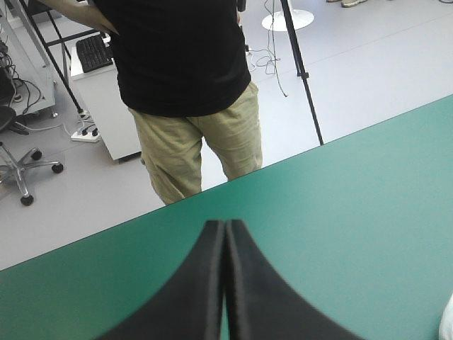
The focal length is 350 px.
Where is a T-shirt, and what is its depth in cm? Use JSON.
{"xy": [178, 49], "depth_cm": 78.1}
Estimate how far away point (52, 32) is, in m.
3.204
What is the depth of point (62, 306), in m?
0.569
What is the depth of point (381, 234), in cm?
56.7
